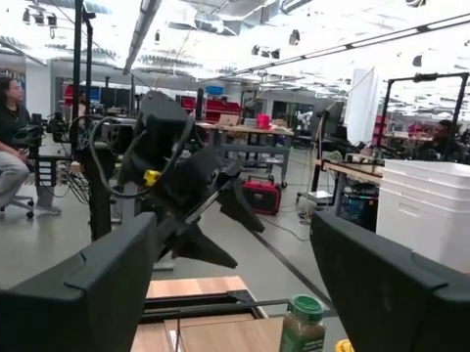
[request] if the fingers only open to 10 cm, is the lid at pixel (305,307) too wide for them? True or false?
[reply] False.
[request] Measured from the camera's view, what's the offset of the lid at pixel (305,307) from the green jar at pixel (304,328) in left/right, up/down and forward/back? I need it in centimetres.
[reply] right 0.6, up 2.3, forward 1.0
